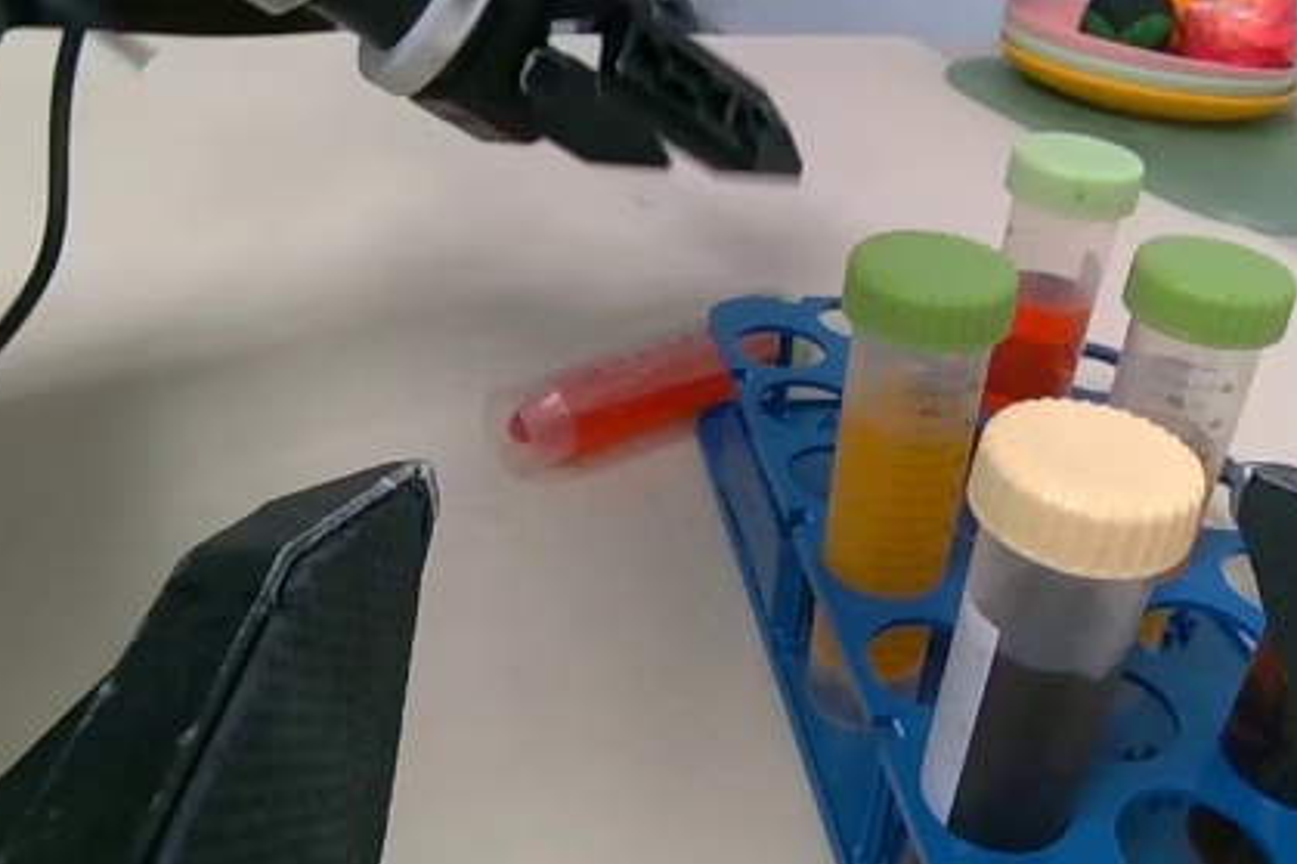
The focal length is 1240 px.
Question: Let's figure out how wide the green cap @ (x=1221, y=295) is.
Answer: I'd say 33 millimeters.

